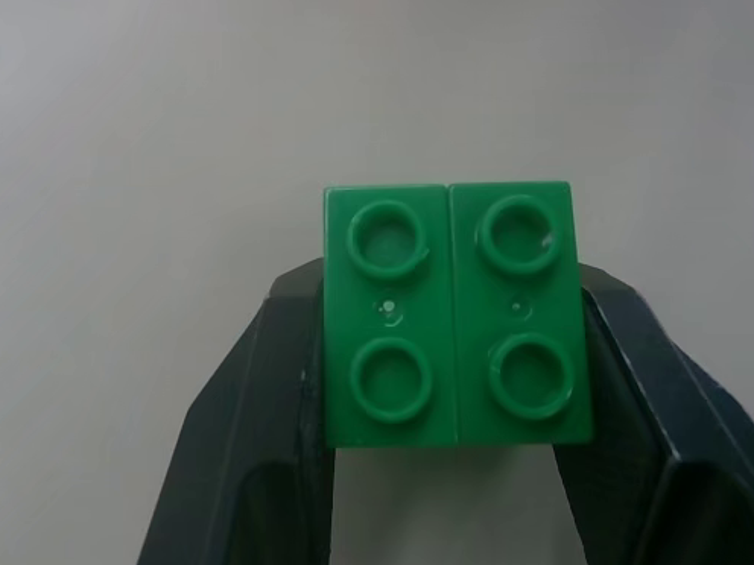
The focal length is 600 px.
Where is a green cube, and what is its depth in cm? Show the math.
Pixel: (388, 301)
Edges: (383, 188), (392, 446)
Apparent size = √((392 − 383)² + (446 − 188)²) = 258 px
True size ≈ 3.3 cm
Distance = focal length × true size ÷ apparent size = 600 × 3.3 ÷ 258 = 7.7 cm
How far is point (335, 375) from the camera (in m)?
0.07
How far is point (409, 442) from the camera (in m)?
0.07
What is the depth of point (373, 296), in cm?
7.6
